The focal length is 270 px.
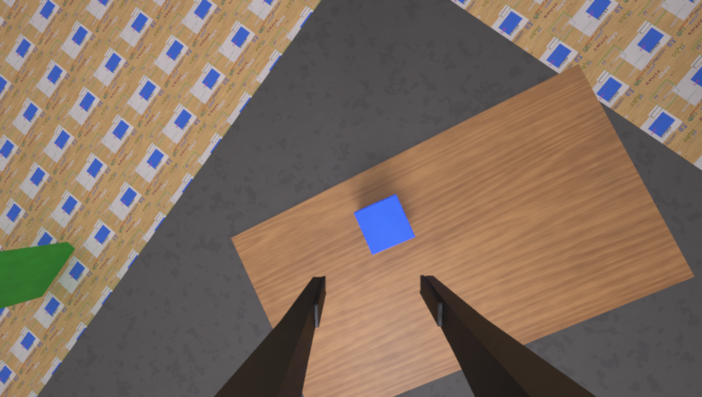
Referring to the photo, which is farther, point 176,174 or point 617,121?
point 176,174

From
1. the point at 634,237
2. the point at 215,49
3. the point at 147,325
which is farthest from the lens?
the point at 215,49

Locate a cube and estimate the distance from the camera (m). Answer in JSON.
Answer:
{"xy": [384, 224], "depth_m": 0.215}

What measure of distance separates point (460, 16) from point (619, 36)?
1357 millimetres

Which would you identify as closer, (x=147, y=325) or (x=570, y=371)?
(x=570, y=371)

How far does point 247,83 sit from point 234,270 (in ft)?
3.946

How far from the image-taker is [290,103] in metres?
0.263

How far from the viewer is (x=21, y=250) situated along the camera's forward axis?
3.848 ft

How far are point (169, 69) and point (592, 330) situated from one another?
1.685 m

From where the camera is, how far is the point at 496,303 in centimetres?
24.1

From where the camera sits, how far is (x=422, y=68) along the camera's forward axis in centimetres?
24.9

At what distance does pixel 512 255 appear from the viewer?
0.240m

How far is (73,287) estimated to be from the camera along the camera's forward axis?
1353 millimetres

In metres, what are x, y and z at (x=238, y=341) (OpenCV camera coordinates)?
(-0.115, 0.145, 0.271)

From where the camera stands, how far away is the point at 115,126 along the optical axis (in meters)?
1.321

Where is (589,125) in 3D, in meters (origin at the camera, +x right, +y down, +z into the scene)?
(0.207, -0.064, 0.232)

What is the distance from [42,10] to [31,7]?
0.067 m

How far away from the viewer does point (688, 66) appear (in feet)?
3.399
